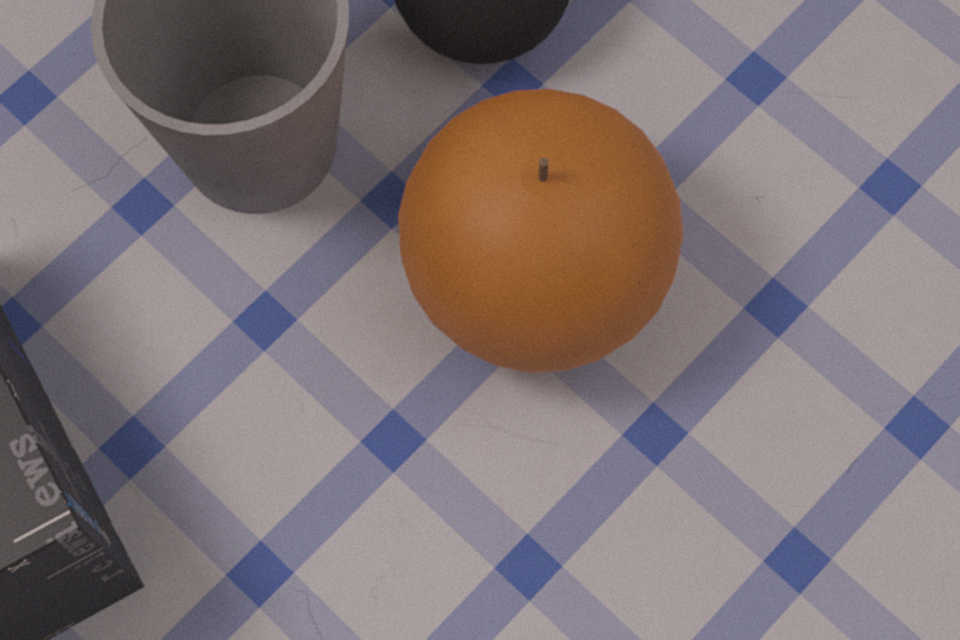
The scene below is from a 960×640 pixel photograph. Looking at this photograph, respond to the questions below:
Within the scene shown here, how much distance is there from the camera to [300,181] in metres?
0.512

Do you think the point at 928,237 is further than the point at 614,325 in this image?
Yes

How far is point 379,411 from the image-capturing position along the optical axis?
508 mm

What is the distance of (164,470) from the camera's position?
50.3cm

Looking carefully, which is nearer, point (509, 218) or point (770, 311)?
point (509, 218)

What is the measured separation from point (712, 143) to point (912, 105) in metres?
0.065

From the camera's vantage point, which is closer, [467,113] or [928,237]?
[467,113]

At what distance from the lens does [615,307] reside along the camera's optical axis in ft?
1.506

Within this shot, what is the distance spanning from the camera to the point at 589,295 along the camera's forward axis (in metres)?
0.453

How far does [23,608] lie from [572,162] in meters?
0.186

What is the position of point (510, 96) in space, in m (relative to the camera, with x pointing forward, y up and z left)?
(0.473, 0.062, -0.008)

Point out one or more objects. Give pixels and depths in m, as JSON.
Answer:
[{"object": "cup", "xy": [232, 84], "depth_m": 0.540}]

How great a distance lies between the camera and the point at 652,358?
512 mm

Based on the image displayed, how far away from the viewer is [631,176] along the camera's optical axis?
1.502ft

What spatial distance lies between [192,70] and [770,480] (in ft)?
0.702

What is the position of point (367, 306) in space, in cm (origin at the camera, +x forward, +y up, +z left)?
(51.9, 0.4, 3.4)

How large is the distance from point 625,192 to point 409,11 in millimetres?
102

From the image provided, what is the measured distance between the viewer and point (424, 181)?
46.6cm
